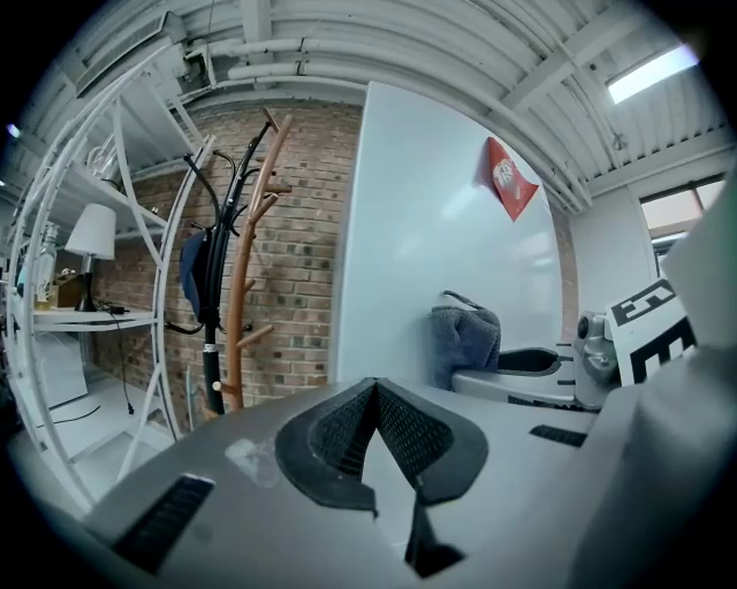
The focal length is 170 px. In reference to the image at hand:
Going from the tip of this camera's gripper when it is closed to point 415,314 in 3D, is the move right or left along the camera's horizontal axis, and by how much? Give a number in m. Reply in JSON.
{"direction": "right", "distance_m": 0.036}

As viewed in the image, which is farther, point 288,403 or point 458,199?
point 458,199

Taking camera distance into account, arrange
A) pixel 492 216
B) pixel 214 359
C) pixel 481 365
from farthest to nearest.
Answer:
pixel 214 359 > pixel 492 216 > pixel 481 365

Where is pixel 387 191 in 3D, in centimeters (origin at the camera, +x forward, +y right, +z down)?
(17.7, 1.7, -11.4)

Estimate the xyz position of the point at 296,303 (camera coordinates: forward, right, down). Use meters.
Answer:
(0.721, -0.327, 0.039)

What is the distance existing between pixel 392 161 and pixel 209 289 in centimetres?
57.2

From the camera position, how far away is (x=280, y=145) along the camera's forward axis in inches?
14.94

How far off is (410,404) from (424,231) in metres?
0.171

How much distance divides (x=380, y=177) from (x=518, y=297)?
0.267 m

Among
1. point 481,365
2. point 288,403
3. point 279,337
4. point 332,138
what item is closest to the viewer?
point 288,403

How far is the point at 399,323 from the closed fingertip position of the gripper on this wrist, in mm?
68

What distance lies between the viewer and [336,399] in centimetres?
7.3

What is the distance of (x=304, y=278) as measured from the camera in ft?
2.415

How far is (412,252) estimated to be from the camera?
18.0cm

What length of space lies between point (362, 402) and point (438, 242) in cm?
17.7

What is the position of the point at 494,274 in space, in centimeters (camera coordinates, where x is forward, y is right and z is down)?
(21.4, 17.0, -2.8)

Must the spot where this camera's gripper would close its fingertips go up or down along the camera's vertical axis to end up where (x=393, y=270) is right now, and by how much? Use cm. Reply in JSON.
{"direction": "up", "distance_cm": 7.7}

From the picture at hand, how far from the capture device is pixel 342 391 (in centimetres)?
8.2

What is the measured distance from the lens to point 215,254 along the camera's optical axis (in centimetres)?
41.8

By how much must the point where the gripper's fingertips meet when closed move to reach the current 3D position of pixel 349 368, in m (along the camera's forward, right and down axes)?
(0.045, -0.029, 0.017)

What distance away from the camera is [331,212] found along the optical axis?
0.782 meters

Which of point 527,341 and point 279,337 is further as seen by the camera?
point 279,337

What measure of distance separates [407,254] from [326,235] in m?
0.683

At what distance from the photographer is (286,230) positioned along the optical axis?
0.726 metres

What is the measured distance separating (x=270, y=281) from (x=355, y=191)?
68.2 cm

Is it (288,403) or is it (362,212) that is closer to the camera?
(288,403)

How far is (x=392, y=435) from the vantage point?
7.9 cm
